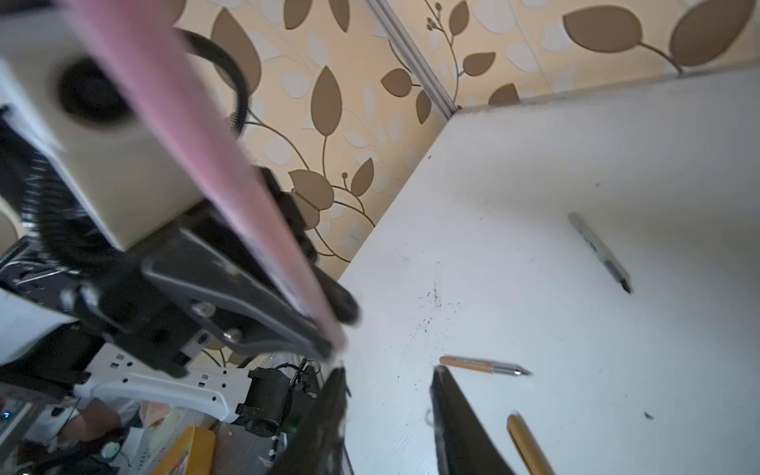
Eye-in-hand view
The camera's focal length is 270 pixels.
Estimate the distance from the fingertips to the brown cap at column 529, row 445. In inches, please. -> About 11.0in.
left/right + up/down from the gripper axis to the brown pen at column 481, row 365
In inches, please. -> It's 4.8in to the right and 8.4in down.
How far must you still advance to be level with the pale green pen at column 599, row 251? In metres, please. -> I'd say 0.224m.
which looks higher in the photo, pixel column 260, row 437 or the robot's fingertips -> In the photo, the robot's fingertips appear higher than pixel column 260, row 437.
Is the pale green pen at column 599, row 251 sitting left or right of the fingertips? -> The answer is right.
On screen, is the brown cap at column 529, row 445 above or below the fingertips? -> In the photo, the brown cap at column 529, row 445 is below the fingertips.
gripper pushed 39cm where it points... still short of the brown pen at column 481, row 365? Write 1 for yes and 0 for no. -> 0
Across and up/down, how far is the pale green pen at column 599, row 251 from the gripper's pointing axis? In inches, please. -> You'd move 10.3in to the right and 3.1in down.
